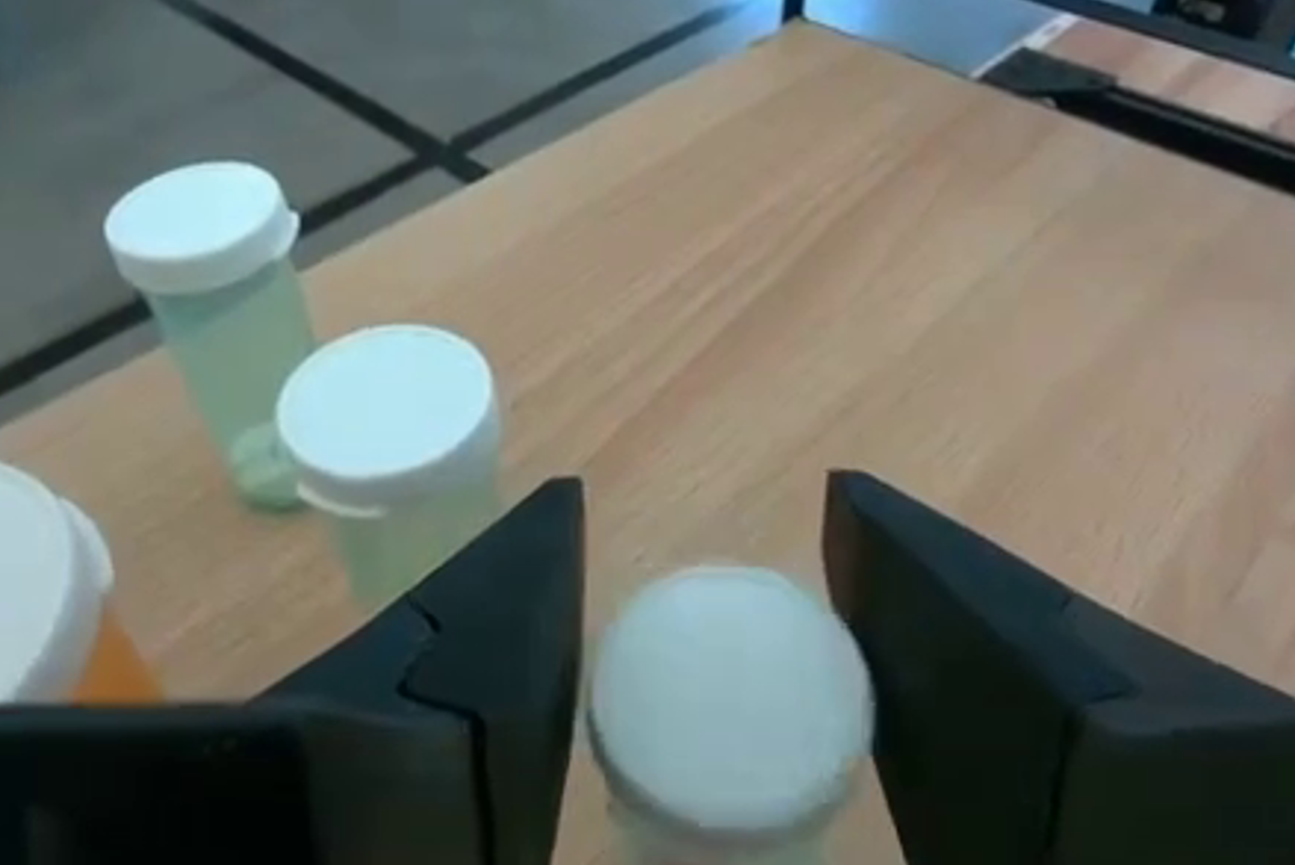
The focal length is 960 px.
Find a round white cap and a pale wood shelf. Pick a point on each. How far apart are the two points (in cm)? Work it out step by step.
Round white cap: at (730, 692), depth ≈ 8.1 cm
Pale wood shelf: at (1078, 255), depth ≈ 23.1 cm
Gap in the image plane ≈ 11.5 cm
Depth gap = 23.1 − 8.1 = 15.0 cm
Distance = √(gap in the image plane² + depth gap²) = √(11.5² + 15.0²) = 18.9 cm
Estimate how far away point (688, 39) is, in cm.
243.6
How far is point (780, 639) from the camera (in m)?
0.08
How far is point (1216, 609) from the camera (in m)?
0.16
